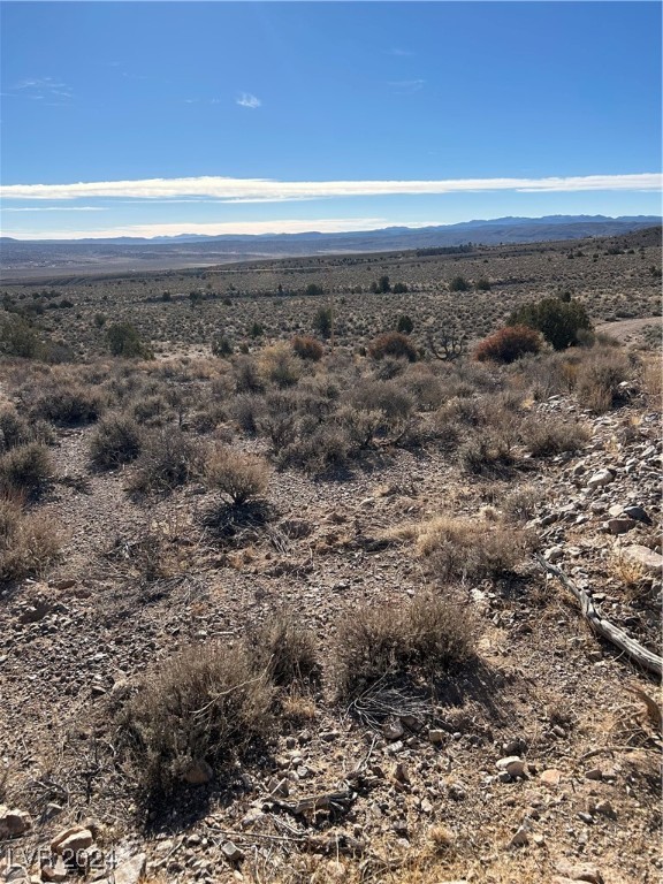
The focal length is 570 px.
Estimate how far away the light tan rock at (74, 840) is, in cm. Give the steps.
Edge pixels: (51, 850), (93, 831)
Actual size ~ 26.2 cm
Size in pixels = sqrt((93 - 51)**2 + (850 - 831)**2) = 46 px
Distance = focal length * actual size / size in pixels = 570 * 26.2 / 46 = 324.7 cm
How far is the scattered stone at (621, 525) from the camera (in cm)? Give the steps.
Edge pixels: (608, 527), (636, 523)
Actual size ~ 30.2 cm
Size in pixels = sqrt((636 - 608)**2 + (527 - 523)**2) = 28 px
Distance = focal length * actual size / size in pixels = 570 * 30.2 / 28 = 614.8 cm
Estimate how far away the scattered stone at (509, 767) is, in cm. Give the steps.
Edge pixels: (496, 767), (526, 767)
Actual size ~ 19.0 cm
Size in pixels = 526 - 496 = 30 px
Distance = focal length * actual size / size in pixels = 570 * 19.0 / 30 = 361.0 cm
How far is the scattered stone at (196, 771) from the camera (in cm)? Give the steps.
Edge pixels: (183, 775), (212, 775)
Actual size ~ 18.7 cm
Size in pixels = 212 - 183 = 29 px
Distance = focal length * actual size / size in pixels = 570 * 18.7 / 29 = 367.6 cm
